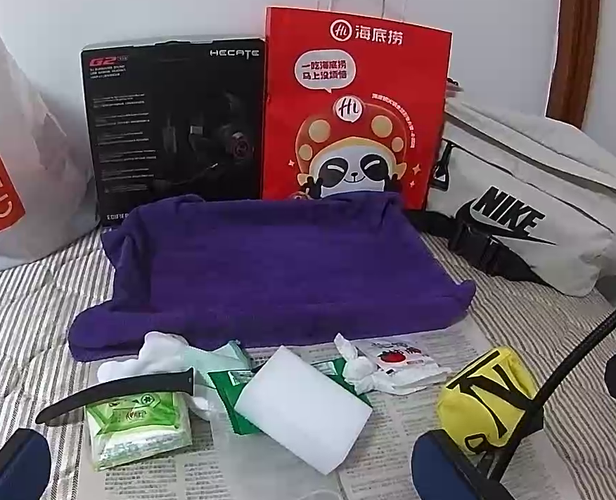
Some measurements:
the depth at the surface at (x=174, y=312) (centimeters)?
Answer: 34.4 centimeters.
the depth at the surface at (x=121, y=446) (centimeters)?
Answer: 24.7 centimeters.
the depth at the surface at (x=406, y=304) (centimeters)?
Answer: 39.4 centimeters.
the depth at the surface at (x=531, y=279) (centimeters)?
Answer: 53.0 centimeters.
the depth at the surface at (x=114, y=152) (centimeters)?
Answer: 47.4 centimeters.
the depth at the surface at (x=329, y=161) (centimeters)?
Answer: 54.1 centimeters.
